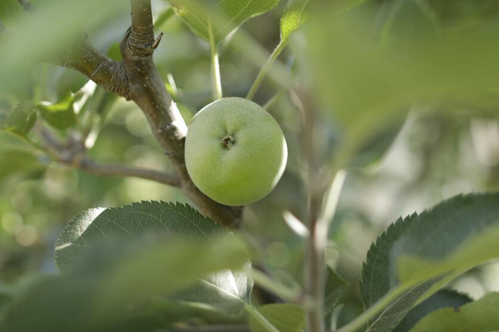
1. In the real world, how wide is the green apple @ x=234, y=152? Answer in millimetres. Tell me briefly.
Looks like 39 millimeters.
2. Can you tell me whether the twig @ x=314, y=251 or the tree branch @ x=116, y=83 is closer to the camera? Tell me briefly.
The twig, by the look of it.
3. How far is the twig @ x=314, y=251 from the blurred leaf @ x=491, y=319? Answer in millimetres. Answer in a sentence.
It comes to 73 millimeters.
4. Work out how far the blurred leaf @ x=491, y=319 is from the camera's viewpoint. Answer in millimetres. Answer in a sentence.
It's 278 millimeters away.
